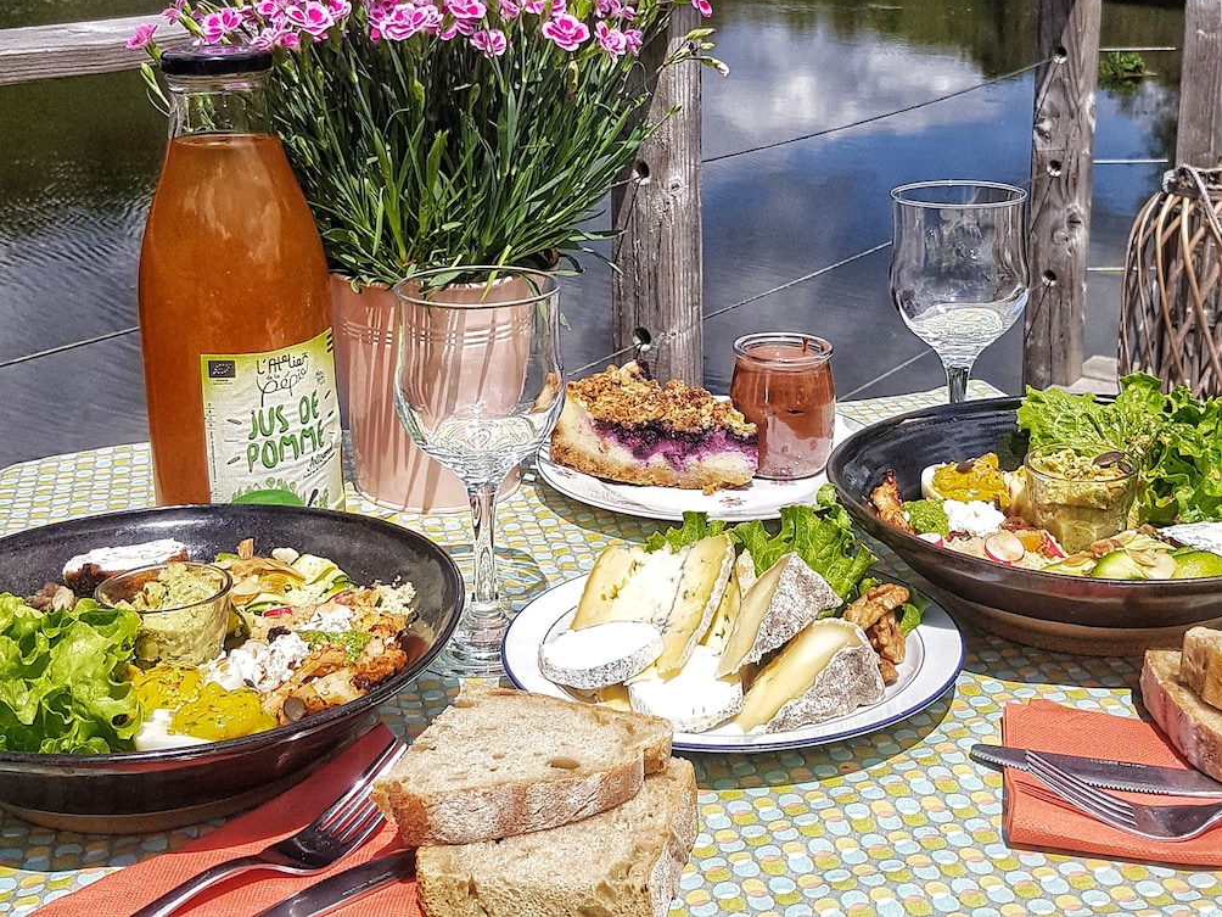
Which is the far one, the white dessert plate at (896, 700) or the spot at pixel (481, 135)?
spot at pixel (481, 135)
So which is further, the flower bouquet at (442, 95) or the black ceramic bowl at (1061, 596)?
flower bouquet
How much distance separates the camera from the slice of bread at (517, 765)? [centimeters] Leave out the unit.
87.5
